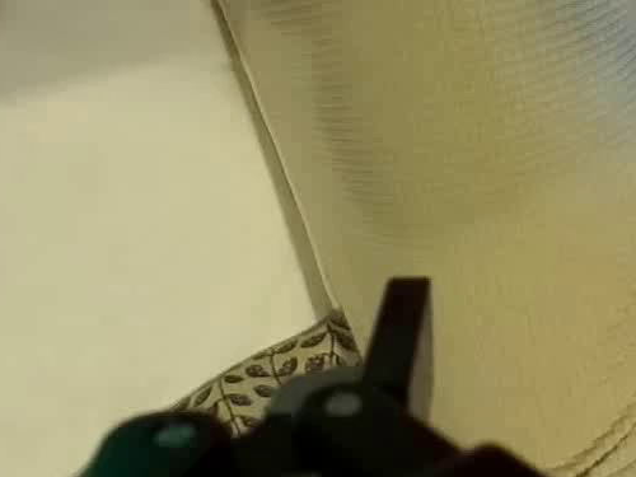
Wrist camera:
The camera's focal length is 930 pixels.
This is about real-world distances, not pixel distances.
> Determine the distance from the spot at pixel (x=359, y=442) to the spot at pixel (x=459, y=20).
Just about 44.1 cm.
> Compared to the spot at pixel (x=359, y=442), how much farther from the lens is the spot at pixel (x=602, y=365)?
Estimated 44.8 cm.
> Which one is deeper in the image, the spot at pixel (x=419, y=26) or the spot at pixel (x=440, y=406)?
The spot at pixel (x=440, y=406) lies farther out.
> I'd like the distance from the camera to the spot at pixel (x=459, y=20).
It's roughly 52.0 cm from the lens.
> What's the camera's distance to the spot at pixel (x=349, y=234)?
I'd estimate 63.5 cm.
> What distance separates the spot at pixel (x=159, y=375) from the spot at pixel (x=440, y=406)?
My estimate is 23.6 cm.
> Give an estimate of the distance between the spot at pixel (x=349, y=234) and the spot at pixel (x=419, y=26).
I'd say 16.4 cm.
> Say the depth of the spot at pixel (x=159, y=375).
75.0 cm.
